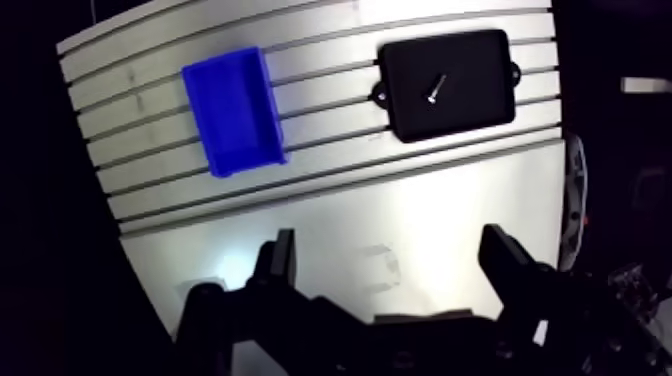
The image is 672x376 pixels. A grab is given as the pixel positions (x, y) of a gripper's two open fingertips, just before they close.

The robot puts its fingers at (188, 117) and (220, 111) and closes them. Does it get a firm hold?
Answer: Yes

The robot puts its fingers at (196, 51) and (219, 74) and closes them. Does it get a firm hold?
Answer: Yes

